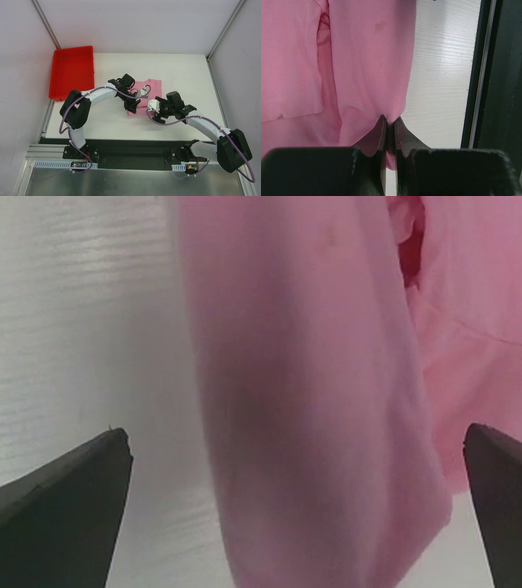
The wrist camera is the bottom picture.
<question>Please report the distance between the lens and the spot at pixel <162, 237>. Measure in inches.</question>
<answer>7.5</answer>
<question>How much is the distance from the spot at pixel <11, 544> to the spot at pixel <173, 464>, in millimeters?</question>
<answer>111</answer>
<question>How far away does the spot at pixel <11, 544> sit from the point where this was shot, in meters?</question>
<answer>0.092</answer>
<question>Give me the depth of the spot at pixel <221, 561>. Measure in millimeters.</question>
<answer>210</answer>
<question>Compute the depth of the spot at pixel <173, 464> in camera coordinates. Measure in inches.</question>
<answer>8.0</answer>
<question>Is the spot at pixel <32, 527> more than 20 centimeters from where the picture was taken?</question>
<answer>Nope.</answer>
